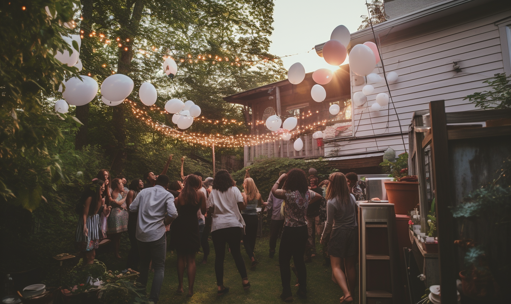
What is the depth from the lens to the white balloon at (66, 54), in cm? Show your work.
Edge pixels: (71, 34), (71, 66)
Real size across the line of sight ≈ 37.2 cm
Apparent size = 66 - 34 = 32 px
Focal length ≈ 290 px
Depth = focal length × real size / apparent size = 290 × 37.2 / 32 = 337.1 cm
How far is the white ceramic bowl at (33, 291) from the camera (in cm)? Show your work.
Edge pixels: (21, 293), (45, 286)
Real size across the line of sight ≈ 24.0 cm
Apparent size = √((45 - 21)² + (293 - 286)²) = 25 px
Depth = focal length × real size / apparent size = 290 × 24.0 / 25 = 278.4 cm
